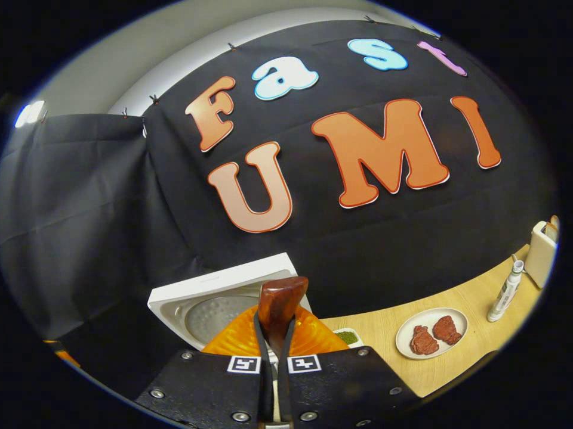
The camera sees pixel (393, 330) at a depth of 0.388 metres.
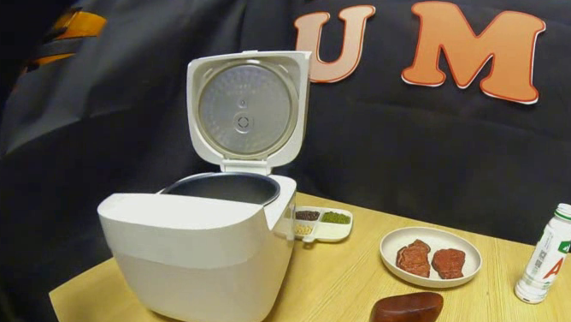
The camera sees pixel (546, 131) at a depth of 0.442 metres.
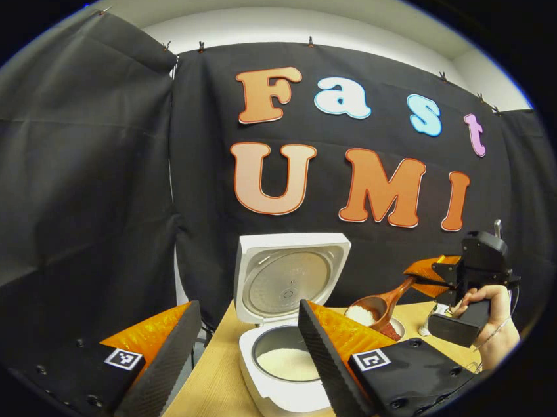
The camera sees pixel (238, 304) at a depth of 0.389 metres.
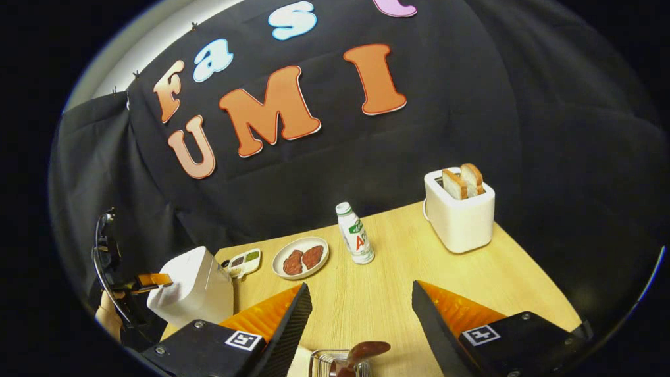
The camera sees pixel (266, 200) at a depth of 0.890 metres.
